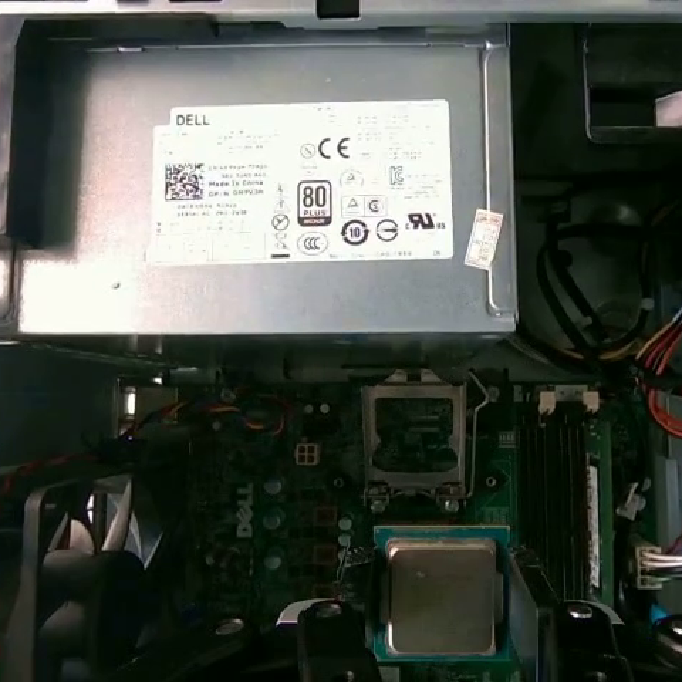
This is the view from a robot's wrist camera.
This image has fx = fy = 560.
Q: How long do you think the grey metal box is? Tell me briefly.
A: around 4.8 in
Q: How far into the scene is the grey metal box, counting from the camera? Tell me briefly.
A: Around 5.7 in.
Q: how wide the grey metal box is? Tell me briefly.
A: Roughly 3.1 in.
